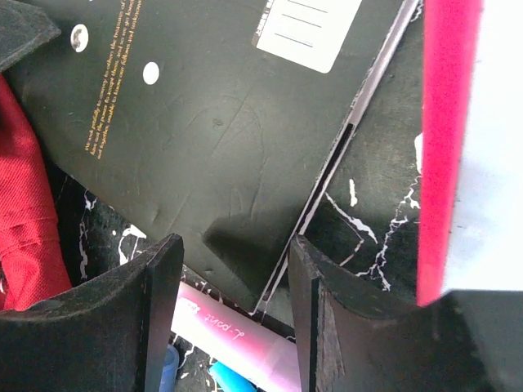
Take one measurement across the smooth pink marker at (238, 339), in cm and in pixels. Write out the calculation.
True span: about 2.2 cm
Edge pixels: (225, 364), (250, 319)
Apparent span = sqrt((250 - 225)^2 + (364 - 319)^2) = 51 px
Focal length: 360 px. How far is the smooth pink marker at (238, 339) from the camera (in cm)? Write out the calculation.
Distance = focal length * true span / apparent span = 360 * 2.2 / 51 = 15.5 cm
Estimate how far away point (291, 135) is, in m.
0.133
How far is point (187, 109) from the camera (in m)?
0.155
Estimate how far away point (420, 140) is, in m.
0.129
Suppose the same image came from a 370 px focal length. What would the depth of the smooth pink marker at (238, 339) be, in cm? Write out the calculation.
Distance = focal length * true span / apparent span = 370 * 2.2 / 51 = 16.0 cm
